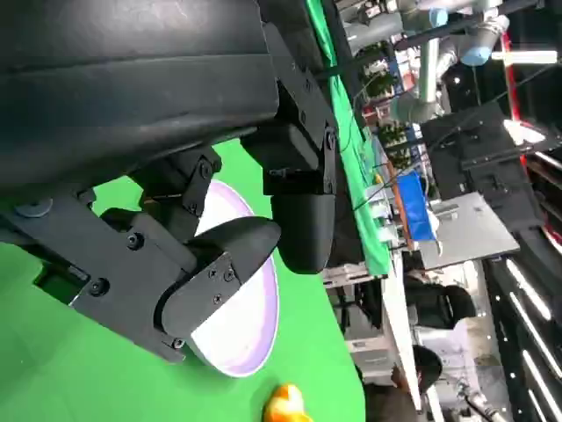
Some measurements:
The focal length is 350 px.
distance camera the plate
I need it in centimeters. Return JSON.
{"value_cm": 38.1}
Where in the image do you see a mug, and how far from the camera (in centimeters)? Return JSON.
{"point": null, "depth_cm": null}
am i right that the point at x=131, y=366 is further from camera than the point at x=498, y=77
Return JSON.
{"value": false}
